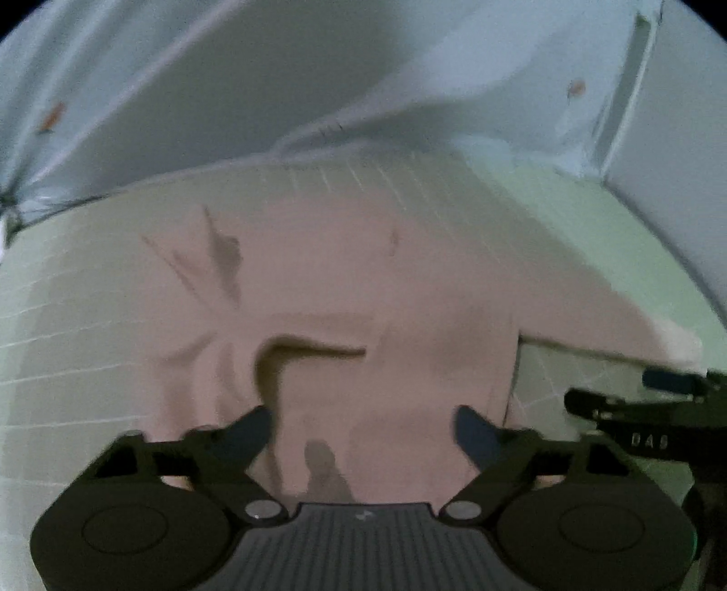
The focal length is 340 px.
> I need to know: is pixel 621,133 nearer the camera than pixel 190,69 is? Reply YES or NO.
NO
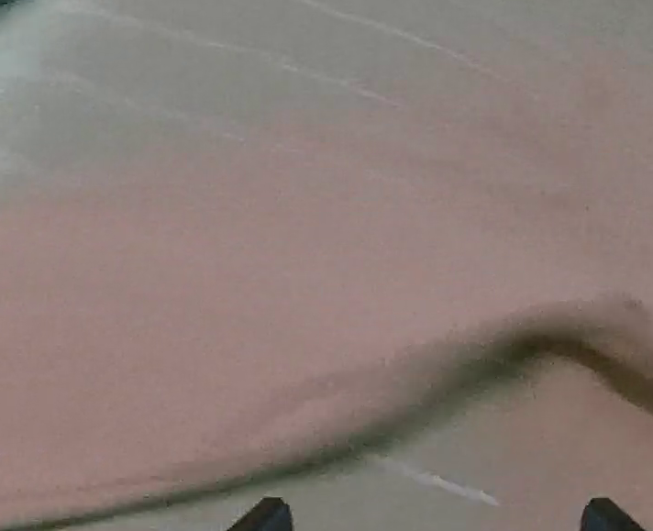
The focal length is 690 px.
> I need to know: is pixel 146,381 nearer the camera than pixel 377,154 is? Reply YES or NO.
YES
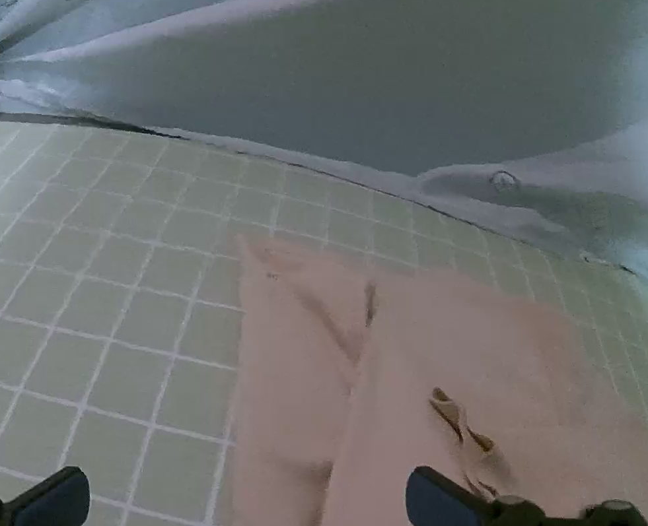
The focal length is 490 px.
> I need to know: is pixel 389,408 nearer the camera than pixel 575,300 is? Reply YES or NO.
YES
